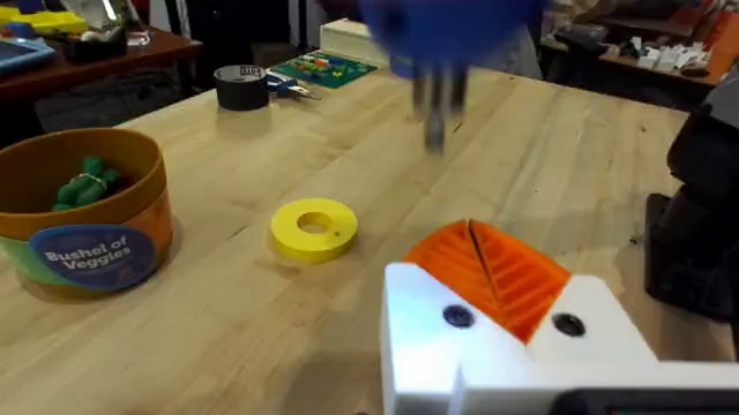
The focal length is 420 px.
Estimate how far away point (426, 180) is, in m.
0.54
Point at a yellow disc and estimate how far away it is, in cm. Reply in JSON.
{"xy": [314, 223], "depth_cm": 45.0}
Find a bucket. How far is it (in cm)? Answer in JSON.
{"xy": [90, 248], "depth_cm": 31.6}
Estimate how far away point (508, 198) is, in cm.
51.8
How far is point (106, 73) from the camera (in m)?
1.15
